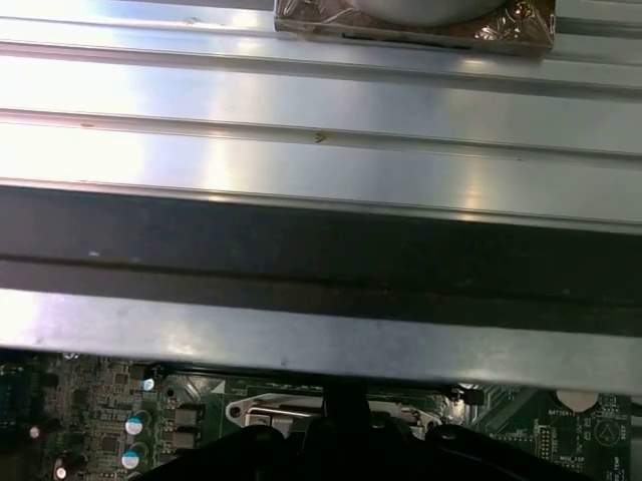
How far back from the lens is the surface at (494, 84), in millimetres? 232 mm
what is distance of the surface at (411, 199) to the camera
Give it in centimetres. 22.5 cm
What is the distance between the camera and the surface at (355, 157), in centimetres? 22.8 cm
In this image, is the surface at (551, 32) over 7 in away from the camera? yes
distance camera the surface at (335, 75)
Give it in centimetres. 23.2 cm
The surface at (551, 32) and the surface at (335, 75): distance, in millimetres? 125 mm
